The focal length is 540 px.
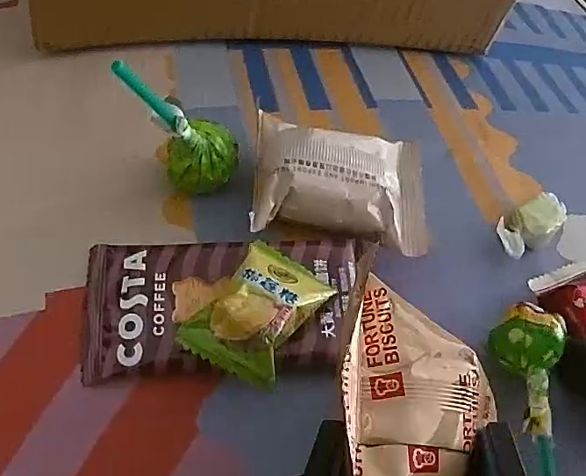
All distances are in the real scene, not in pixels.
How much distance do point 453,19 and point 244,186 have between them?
14.2 centimetres

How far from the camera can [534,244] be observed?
0.201m

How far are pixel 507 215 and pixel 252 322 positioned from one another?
12.7cm

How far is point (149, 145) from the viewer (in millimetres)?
207

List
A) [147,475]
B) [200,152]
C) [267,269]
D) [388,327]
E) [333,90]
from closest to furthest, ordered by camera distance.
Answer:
[388,327] → [147,475] → [267,269] → [200,152] → [333,90]

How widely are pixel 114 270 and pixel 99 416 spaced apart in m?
0.046

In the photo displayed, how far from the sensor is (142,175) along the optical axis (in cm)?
19.8

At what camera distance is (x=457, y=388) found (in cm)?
10.5

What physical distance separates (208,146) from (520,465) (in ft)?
0.455

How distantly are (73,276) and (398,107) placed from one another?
0.158 m

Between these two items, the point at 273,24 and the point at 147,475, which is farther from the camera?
the point at 273,24

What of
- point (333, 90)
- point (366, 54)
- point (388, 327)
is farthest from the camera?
point (366, 54)

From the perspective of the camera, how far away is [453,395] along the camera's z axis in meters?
0.104

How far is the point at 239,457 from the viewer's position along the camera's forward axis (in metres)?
0.145

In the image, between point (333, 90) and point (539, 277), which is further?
point (333, 90)

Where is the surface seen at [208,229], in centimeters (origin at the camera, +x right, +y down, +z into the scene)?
(-3.0, -0.3, 18.9)

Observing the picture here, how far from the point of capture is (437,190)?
0.706ft

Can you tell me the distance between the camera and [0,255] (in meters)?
0.171

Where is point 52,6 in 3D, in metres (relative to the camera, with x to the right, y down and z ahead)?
(-0.110, -0.102, 0.206)

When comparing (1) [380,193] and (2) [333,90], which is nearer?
(1) [380,193]

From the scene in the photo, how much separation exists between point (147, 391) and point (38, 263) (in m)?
0.061

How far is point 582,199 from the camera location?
229mm

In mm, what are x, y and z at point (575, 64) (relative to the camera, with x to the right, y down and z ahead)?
(176, -119, 305)
